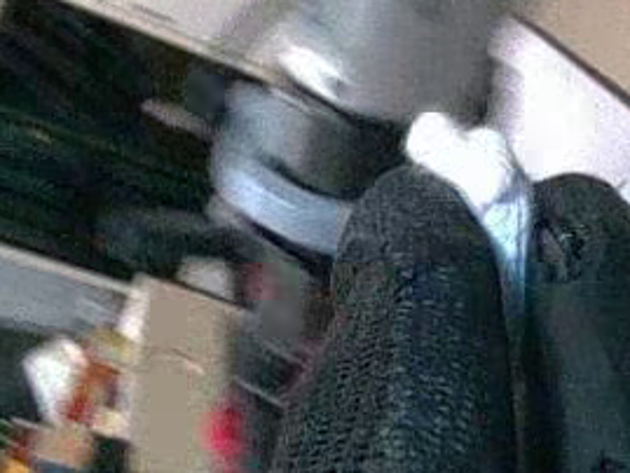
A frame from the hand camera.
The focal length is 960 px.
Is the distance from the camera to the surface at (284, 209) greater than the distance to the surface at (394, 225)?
yes

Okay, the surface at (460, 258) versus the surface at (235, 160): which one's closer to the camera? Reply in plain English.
The surface at (460, 258) is nearer the lens.

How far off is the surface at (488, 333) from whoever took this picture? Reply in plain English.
Somewhere near 67 millimetres.

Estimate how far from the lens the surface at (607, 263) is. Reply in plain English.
Maybe 70 millimetres.

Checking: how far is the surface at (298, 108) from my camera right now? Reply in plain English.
About 238 millimetres from the camera.

